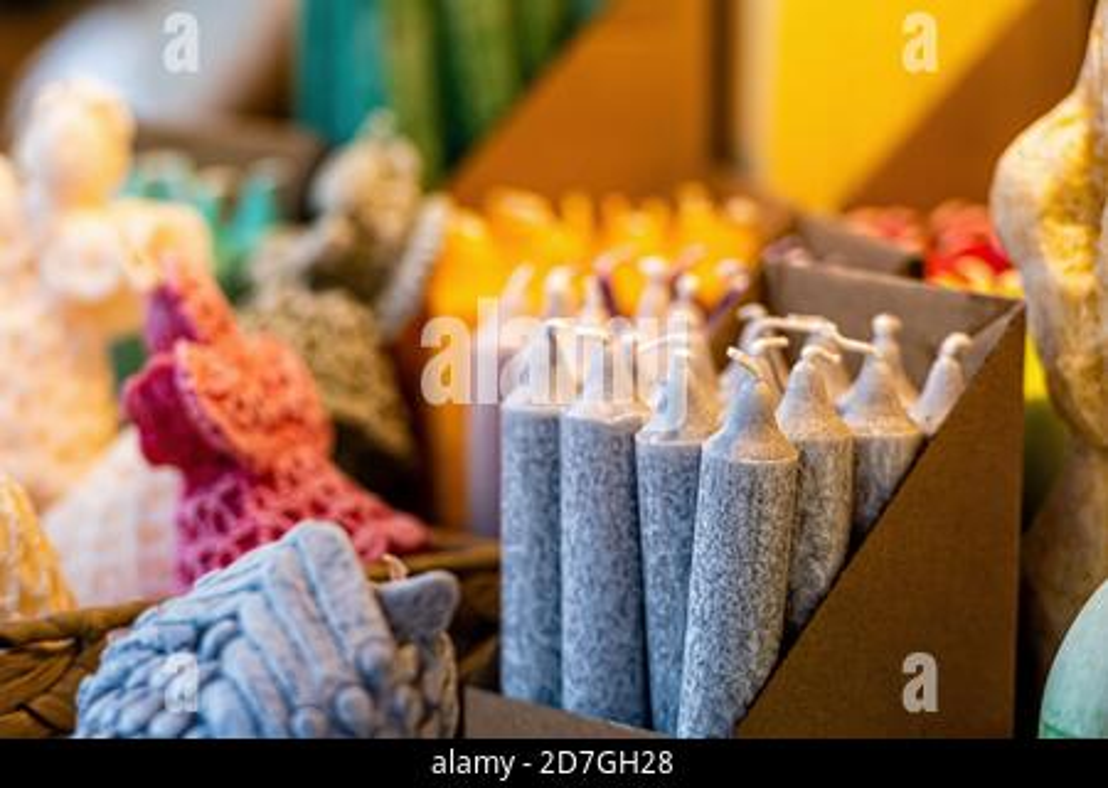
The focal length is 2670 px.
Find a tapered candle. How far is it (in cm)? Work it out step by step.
Position in the image: (602, 547)
Endpoints: (602, 336), (602, 715)
Size in the image = 715 - 336 = 379 px
Physical size ~ 10.4 cm
Depth = focal length * physical size / size in the image = 2670 * 10.4 / 379 = 73.3 cm
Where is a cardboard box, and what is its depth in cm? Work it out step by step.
Position in the image: (904, 555)
Endpoints: (806, 737), (1008, 304)
Size in the image = sqrt((1008 - 806)**2 + (737 - 304)**2) = 478 px
Physical size ~ 12.8 cm
Depth = focal length * physical size / size in the image = 2670 * 12.8 / 478 = 71.5 cm
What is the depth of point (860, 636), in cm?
70.1
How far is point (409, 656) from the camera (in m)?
0.64
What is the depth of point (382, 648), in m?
0.63
